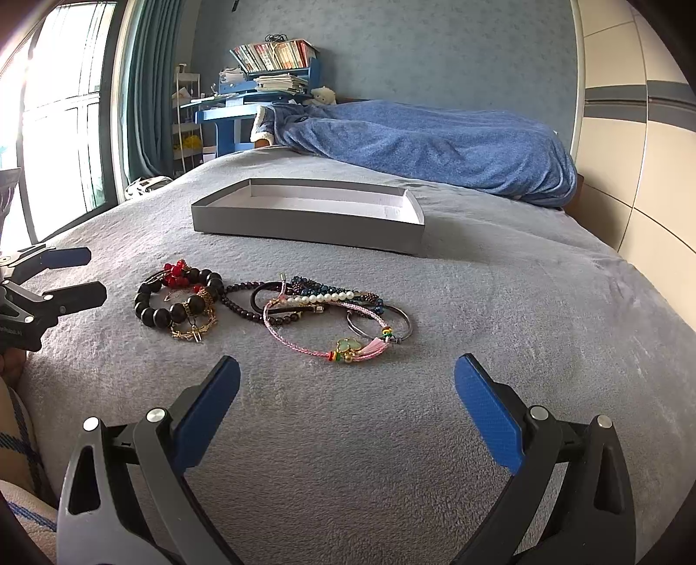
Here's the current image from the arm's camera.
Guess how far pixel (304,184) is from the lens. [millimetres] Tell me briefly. Pixel (304,184) lies at roughly 450 mm from the camera.
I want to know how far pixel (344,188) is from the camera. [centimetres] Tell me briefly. Pixel (344,188) appears at a camera distance of 44.7 cm.
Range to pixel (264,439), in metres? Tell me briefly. In this image, the depth of pixel (264,439) is roughly 0.110 m.
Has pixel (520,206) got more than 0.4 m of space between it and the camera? yes
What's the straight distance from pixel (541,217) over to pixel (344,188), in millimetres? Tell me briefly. Pixel (344,188) lies at a distance from pixel (541,217) of about 619 mm.
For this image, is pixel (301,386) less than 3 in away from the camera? no
